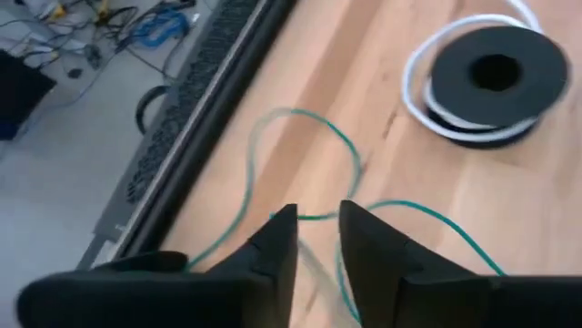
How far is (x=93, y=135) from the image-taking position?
151.7cm

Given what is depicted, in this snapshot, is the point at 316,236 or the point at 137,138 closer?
the point at 316,236

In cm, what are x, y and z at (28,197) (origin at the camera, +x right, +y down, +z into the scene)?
(-136.0, 15.5, 149.6)

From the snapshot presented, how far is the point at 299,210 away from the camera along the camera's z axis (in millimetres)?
207

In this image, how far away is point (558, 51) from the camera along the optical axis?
0.159 m

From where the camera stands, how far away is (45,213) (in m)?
1.412

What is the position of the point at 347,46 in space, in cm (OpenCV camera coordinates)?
(4.6, -10.2, 24.7)

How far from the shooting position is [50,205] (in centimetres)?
142.5

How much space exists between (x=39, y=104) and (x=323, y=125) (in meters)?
2.227

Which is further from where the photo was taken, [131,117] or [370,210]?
[131,117]

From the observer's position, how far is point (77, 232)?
130.8 centimetres

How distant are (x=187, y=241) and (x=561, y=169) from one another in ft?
0.816

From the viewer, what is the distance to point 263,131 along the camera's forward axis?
242 mm

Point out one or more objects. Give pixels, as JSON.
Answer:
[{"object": "black frame rail", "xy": [196, 108]}]

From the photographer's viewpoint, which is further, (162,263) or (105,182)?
(105,182)

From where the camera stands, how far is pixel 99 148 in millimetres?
1463

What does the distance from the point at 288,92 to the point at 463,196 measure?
15.2 cm

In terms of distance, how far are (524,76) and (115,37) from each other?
2.132 metres
